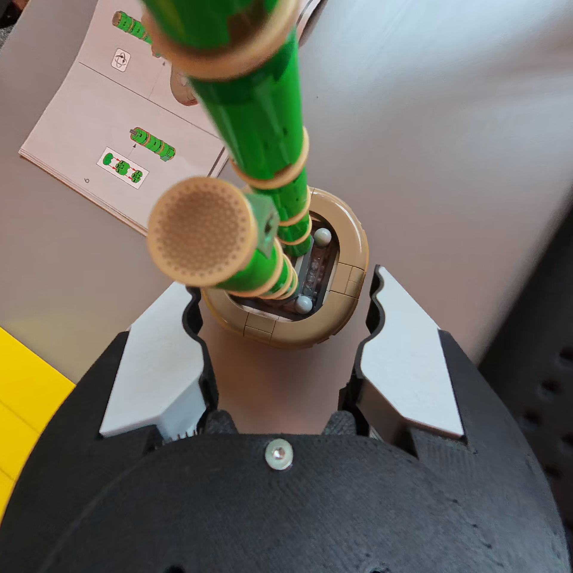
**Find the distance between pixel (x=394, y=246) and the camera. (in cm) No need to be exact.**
about 18cm

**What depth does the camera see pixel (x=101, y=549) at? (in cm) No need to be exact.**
about 4cm

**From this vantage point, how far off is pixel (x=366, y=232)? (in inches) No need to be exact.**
about 7in

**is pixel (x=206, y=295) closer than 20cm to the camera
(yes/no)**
yes

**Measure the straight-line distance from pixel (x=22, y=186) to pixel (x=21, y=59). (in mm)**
about 124mm

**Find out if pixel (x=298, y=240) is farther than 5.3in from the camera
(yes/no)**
no

